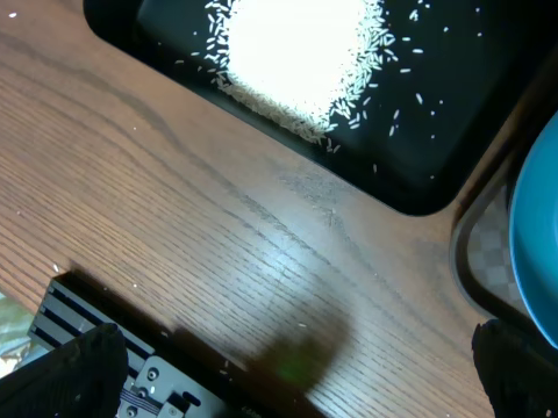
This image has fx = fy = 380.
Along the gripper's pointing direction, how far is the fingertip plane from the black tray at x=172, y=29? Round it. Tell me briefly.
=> Approximately 23 cm.
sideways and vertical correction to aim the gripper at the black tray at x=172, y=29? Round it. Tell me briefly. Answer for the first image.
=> Shift it 9 cm to the left and 7 cm up.
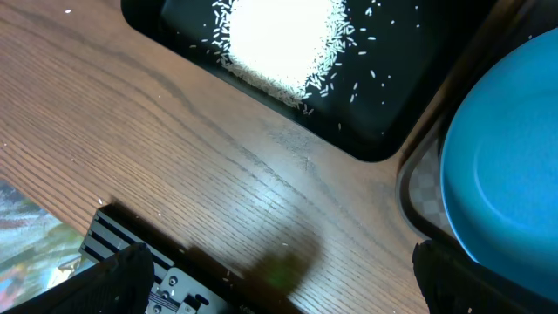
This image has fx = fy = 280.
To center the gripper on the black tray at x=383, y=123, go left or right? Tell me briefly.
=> Right, as far as I can tell.
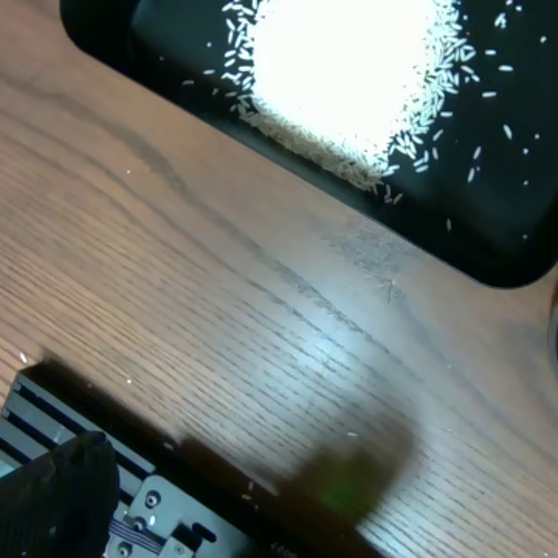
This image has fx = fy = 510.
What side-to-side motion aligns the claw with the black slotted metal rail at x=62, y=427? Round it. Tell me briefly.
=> About 17 cm to the left.
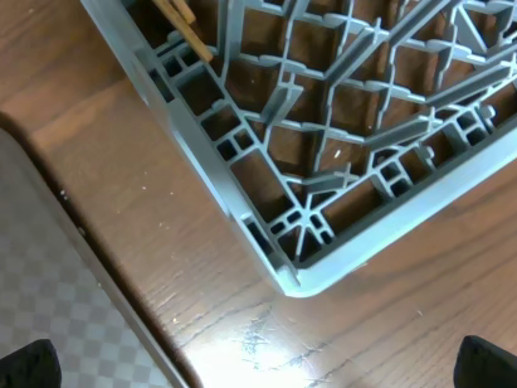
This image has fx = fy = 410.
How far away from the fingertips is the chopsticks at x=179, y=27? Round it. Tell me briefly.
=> Around 24 cm to the chopsticks at x=179, y=27.
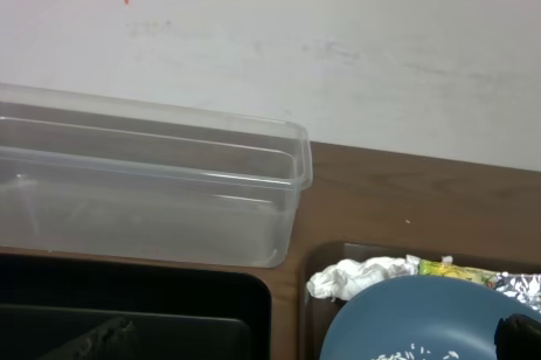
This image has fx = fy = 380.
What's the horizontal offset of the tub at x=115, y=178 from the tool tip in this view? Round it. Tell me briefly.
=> 15 cm to the left.
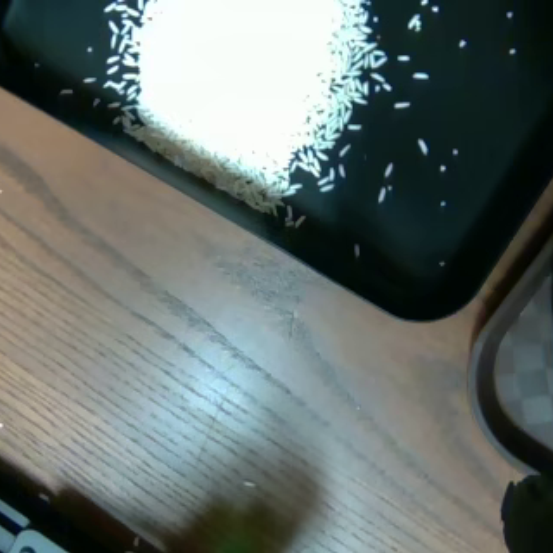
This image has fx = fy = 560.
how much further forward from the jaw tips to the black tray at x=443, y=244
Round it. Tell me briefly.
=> Something like 17 cm.
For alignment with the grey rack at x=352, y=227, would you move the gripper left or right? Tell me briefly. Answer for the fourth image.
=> Right, as far as I can tell.
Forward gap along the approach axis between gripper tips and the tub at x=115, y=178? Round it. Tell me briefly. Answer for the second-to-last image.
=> 20 cm ahead.
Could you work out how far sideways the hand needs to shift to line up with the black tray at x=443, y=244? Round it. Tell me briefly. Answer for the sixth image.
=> 9 cm to the right, approximately.
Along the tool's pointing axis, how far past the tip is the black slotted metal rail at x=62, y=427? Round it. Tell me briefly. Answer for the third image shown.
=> Close to 16 cm.
